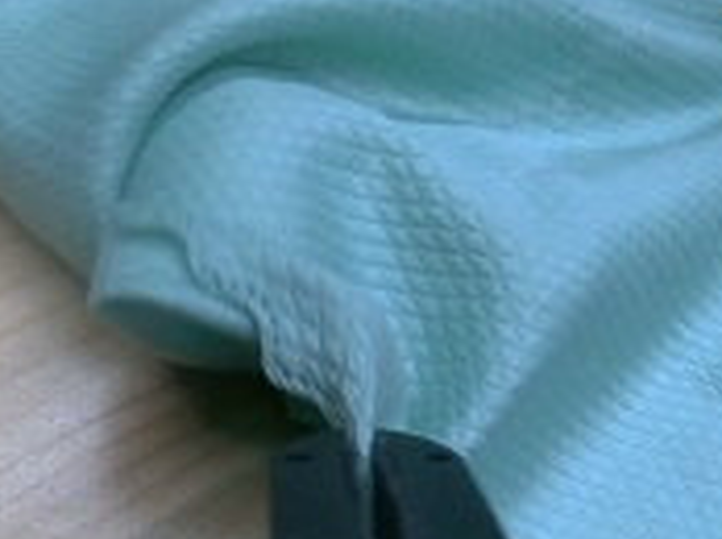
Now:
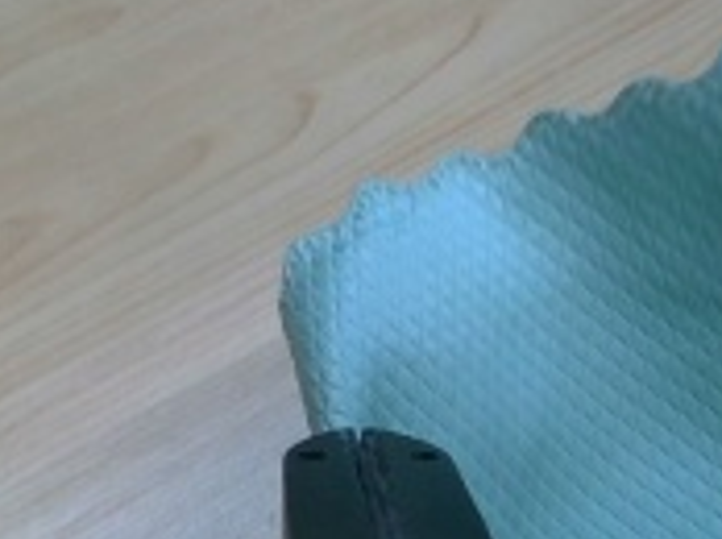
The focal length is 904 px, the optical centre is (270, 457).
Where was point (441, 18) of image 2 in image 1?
out of view
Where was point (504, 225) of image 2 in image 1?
out of view
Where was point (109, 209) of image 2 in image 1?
out of view
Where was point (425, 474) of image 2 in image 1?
on the gripper
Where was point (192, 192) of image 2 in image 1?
out of view
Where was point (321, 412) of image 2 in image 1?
moved
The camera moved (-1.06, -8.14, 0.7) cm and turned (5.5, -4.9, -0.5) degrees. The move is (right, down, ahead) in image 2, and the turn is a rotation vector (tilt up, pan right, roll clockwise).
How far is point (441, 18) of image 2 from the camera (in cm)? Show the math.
Match in image 1: out of view, so can't triangulate
Depth ≈ 26.0 cm
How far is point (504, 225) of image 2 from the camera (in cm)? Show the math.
Match in image 1: out of view, so can't triangulate
Depth ≈ 12.0 cm
